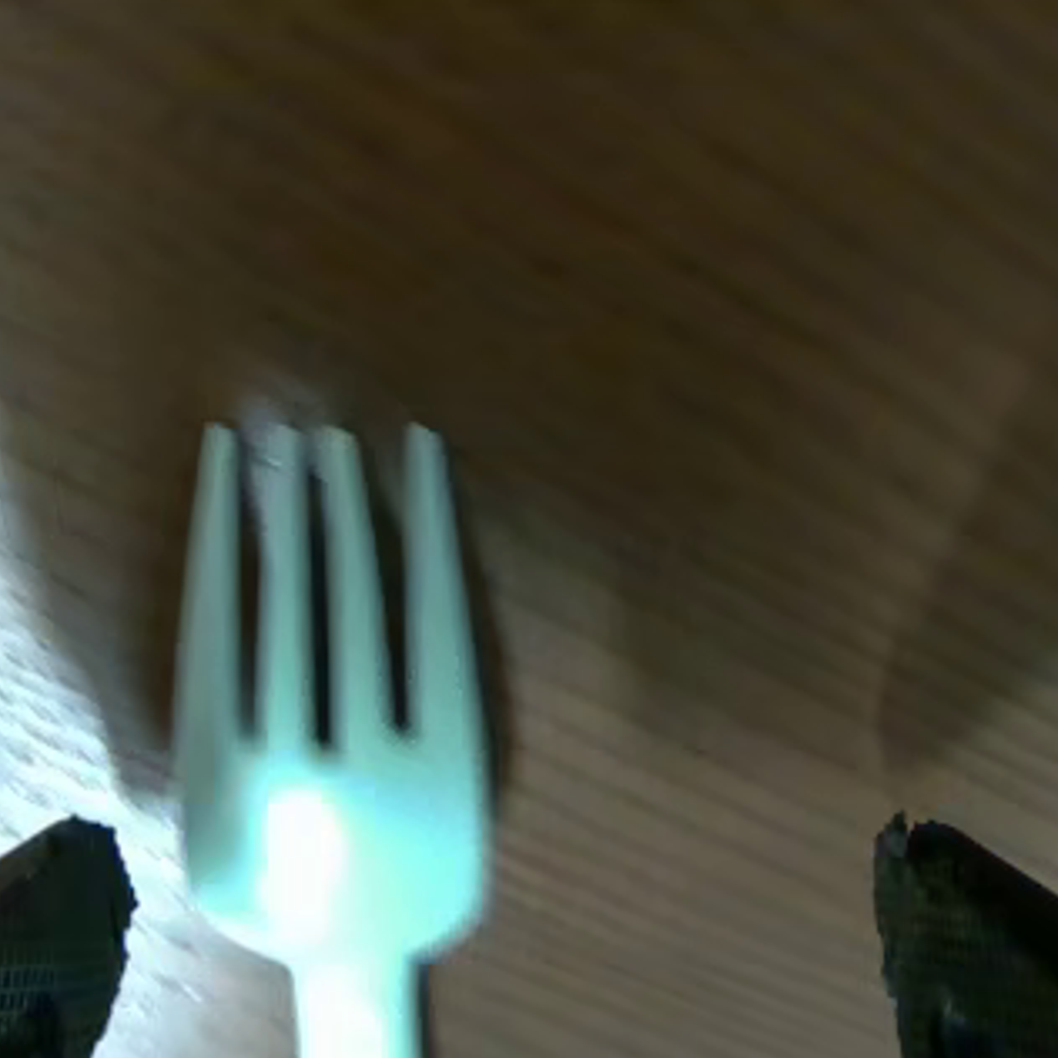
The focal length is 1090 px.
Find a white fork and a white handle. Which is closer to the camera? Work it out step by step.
White fork: at (336, 828), depth ~ 8.9 cm
White handle: at (359, 1019), depth ~ 11.8 cm
Comparison: 8.9 < 11.8
Answer: white fork
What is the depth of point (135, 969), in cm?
11.7
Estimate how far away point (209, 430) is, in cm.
8.4
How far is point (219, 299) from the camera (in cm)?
7.8
